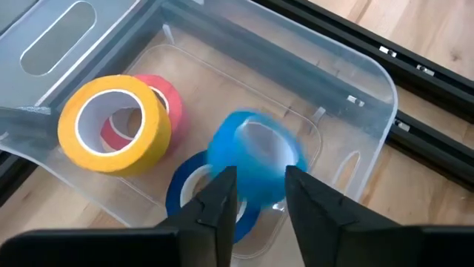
<question>Where's the dark-blue roll at <181, 188> relative to the claw, left or right?</question>
<answer>Left</answer>
<question>What is the remaining forward travel for the fingers to reach the dark-blue roll at <181, 188>? I need it in metres.</question>
<answer>0.040 m</answer>
<question>up or down, tool frame, gripper line to the dark-blue roll at <181, 188>, how far
I need it in metres.</question>
<answer>Down by 0.034 m</answer>
<question>Determine if the end effector, advanced 0.03 m along its pointing direction, would still be short of the yellow roll at <111, 122>.</question>
<answer>Yes</answer>
<question>Tell me the distance from the camera to the light-blue tape roll at <252, 151>. I need it in metres.</question>
<answer>0.138 m</answer>
<question>How far to the left or right of where the gripper is pointing is the light-blue tape roll at <252, 151>? I need it in metres.</question>
<answer>Left by 0.004 m</answer>
<question>How much left-right adjustment before the fingers are lined up with the yellow roll at <111, 122>? I need it in metres.</question>
<answer>Left by 0.098 m</answer>
